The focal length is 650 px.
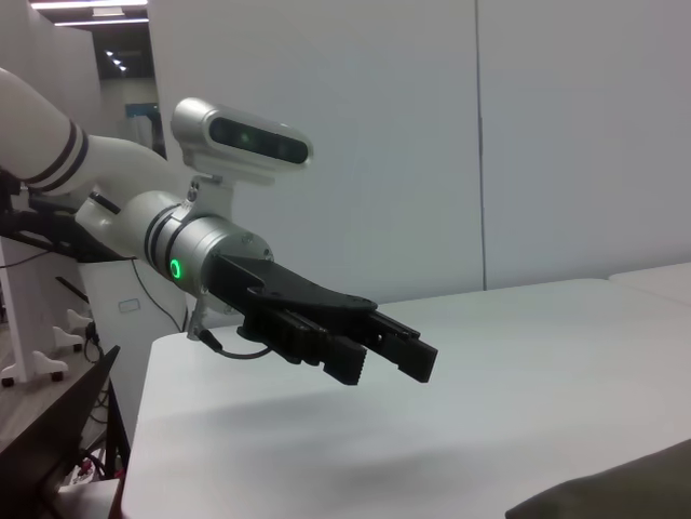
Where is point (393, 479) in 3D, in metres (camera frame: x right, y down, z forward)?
(0.026, 0.138, 0.419)

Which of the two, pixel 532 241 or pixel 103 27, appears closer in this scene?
pixel 532 241

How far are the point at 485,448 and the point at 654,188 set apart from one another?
0.630 metres

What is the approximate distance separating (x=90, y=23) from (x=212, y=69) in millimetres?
3236

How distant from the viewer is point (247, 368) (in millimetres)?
649

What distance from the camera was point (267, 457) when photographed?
462 mm

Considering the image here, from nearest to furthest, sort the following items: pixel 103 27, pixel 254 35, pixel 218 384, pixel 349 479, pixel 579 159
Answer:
pixel 349 479 < pixel 218 384 < pixel 254 35 < pixel 579 159 < pixel 103 27

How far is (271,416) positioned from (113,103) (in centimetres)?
351.5

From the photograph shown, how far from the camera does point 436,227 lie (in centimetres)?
87.5

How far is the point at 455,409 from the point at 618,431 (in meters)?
0.118

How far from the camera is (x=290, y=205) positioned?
827 mm

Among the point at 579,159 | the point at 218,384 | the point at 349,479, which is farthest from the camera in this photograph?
the point at 579,159

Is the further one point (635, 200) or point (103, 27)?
point (103, 27)

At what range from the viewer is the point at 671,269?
0.912 metres

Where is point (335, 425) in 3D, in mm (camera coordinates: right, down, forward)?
(-13, 125, 505)

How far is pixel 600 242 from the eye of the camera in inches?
36.54

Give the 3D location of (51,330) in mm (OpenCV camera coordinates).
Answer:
(-1269, 287, 2786)

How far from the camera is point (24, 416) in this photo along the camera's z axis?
2226 mm

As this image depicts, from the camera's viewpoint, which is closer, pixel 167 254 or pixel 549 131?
pixel 167 254

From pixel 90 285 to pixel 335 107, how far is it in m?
1.044

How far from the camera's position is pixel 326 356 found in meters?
0.367

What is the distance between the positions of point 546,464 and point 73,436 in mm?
545

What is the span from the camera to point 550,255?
91.6 centimetres
